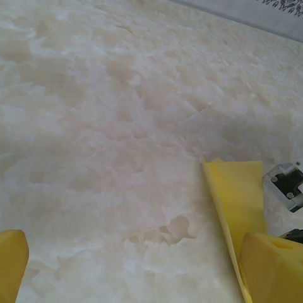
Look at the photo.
Operator: What is the Euclidean distance between the point at column 17, row 33 and the yellow paper @ column 236, row 199? Use a full sentence.
Robot: The distance from the point at column 17, row 33 to the yellow paper @ column 236, row 199 is 33.4 centimeters.
Operator: Which sits in front relative to the camera, the point at column 291, row 61 or the point at column 17, row 33? Use a full sentence.
Robot: Of the point at column 291, row 61 and the point at column 17, row 33, the camera is closer to the point at column 17, row 33.
Operator: Find the depth of the yellow paper @ column 236, row 199. Use a full sentence.
Robot: The yellow paper @ column 236, row 199 sits 30.2 centimeters from the camera.
